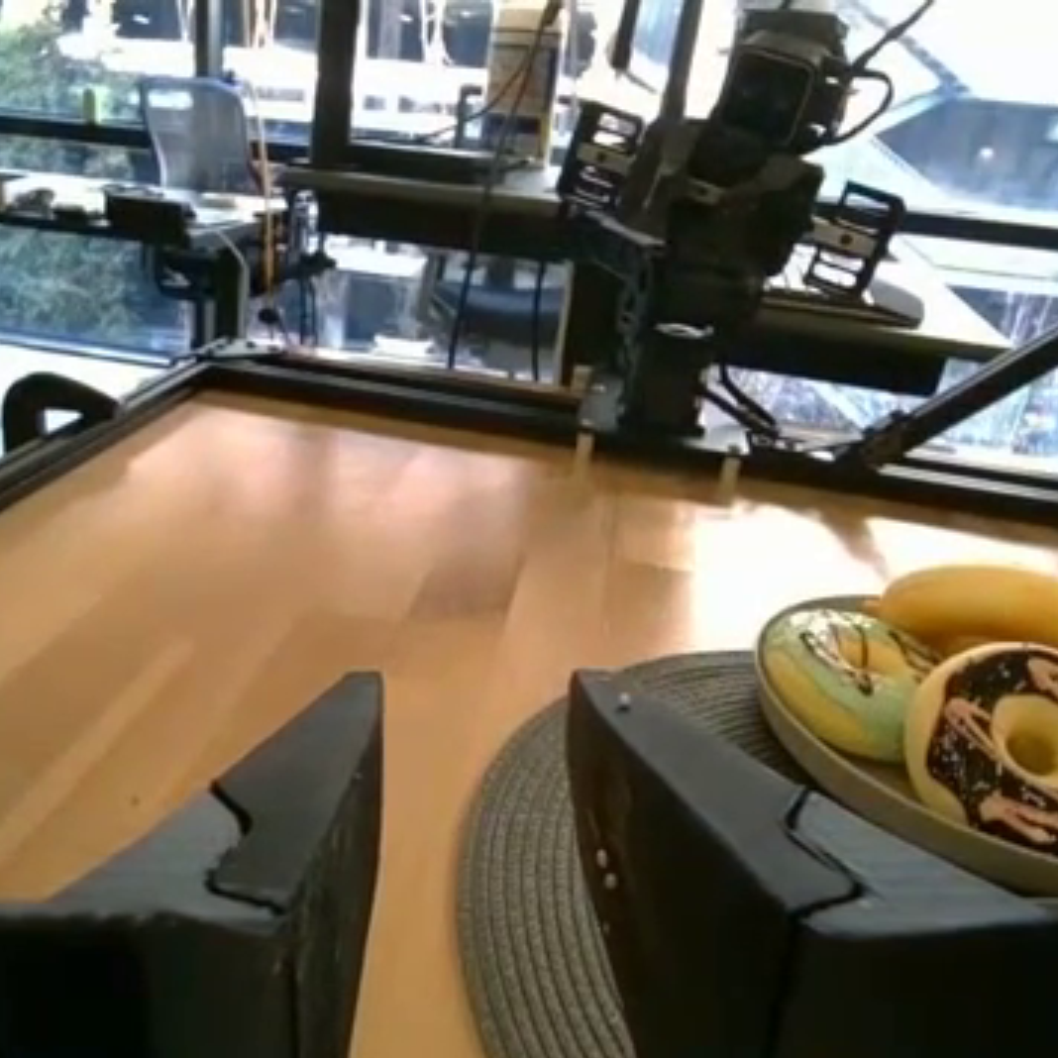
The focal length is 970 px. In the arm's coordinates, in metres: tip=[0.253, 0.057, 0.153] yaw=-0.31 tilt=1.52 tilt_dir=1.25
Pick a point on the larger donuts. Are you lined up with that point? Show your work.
Larger donuts: pixel (1032, 741)
Spot straight below the gripper: below the image
Gap right in the image ≈ 0.234 m
Gap up in the image ≈ 0.197 m
Image right, in the arm's axes = (cos(yaw), sin(yaw)) = (cos(-0.31), sin(-0.31)) = (0.952, -0.305)
Image up, in the arm's axes = (-sin(yaw), cos(yaw)) = (0.305, 0.952)
Move = gap right × image right + gap up × image up = 0.234 × (0.952, -0.305) + 0.197 × (0.305, 0.952) = (0.283, 0.116) m
Target = tip + move = (0.253, 0.057) + (0.283, 0.116) = (0.536, 0.173) m
Length of the move = √(0.283² + 0.116²) = 0.306 m
Lined up (within 0.02 m)? 0.306 ≥ 0.02, so no
